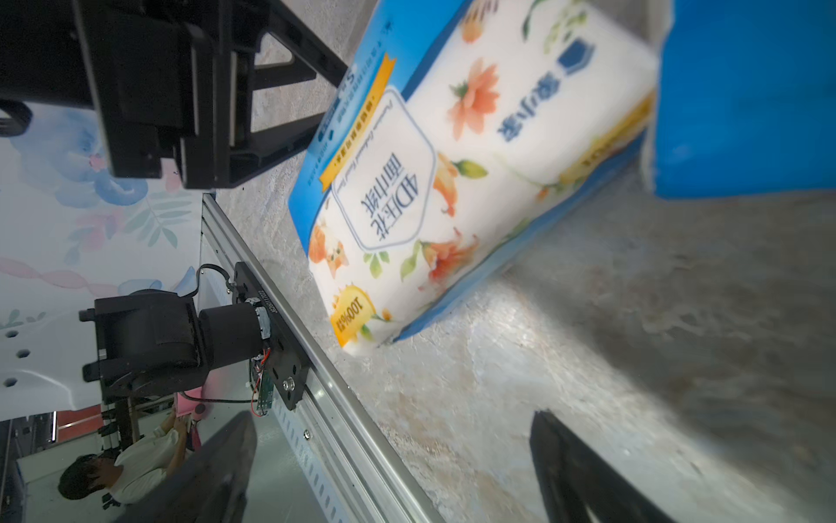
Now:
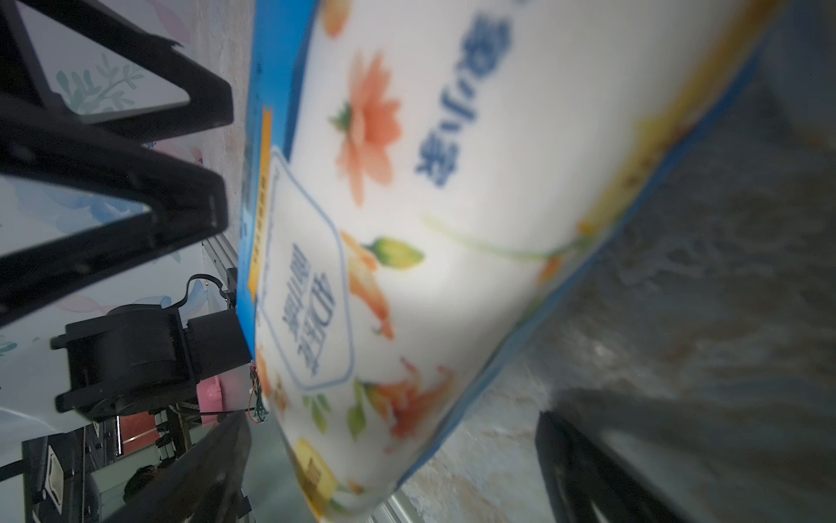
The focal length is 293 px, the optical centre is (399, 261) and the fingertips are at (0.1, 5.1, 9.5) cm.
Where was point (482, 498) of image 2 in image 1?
[501, 490]
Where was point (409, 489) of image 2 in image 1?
[426, 483]
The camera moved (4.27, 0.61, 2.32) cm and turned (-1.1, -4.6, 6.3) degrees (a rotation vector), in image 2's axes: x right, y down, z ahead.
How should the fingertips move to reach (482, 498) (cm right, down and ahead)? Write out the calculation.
Same point in image 1: (501, 490)
Lens distortion: small
Without the rotation = (501, 490) rotated by (1.1, 4.6, -6.3) degrees = (552, 475)
Parallax in x = 552 - 482 = 70 px
Pixels from centre = 552 - 399 = 153 px
Depth = (focal length · move right - pixels from centre · move ahead) / parallax = (293 · 4.27 - 153 · 2.32) / 70 = (1251.11 - 354.96) / 70 = 896.15 / 70 = 12.8 cm
Right of the camera ≈ 3.6 cm
Down from the camera ≈ 9.7 cm
Offset = (right, down, depth) - fingertips = (3.6, 9.7, 12.8) - (0.1, 5.1, 9.5) = (3.5, 4.6, 3.3) cm
Between the fingers? no
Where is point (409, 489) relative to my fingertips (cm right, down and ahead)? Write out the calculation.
Same point in image 1: (426, 483)
Lens distortion: small
Without the rotation = (426, 483) rotated by (1.1, 4.6, -6.3) degrees = (473, 472)
Parallax in x = 473 - 409 = 64 px
Pixels from centre = 473 - 399 = 74 px
Depth = (focal length · move right - pixels from centre · move ahead) / parallax = (293 · 4.27 - 74 · 2.32) / 64 = (1251.11 - 171.68) / 64 = 1079.43 / 64 = 16.9 cm
Right of the camera ≈ 0.6 cm
Down from the camera ≈ 12.3 cm
Offset = (right, down, depth) - fingertips = (0.6, 12.3, 16.9) - (0.1, 5.1, 9.5) = (0.5, 7.2, 7.4) cm
Between the fingers? no
